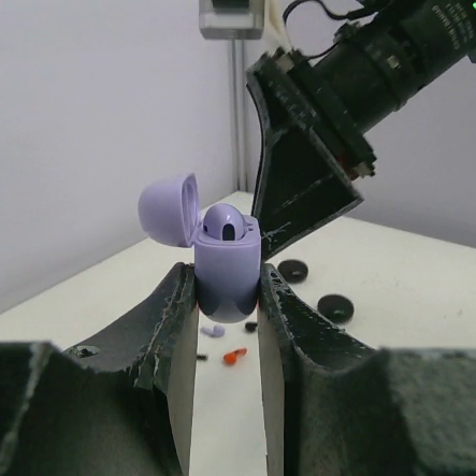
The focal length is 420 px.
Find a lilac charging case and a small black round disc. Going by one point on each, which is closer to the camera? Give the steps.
Lilac charging case: at (226, 239), depth ≈ 12.6 cm
Small black round disc: at (336, 308), depth ≈ 56.4 cm
Comparison: 12.6 < 56.4
Closer: lilac charging case
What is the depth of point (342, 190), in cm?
25.6
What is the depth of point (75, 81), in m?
0.648
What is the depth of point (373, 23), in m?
0.257
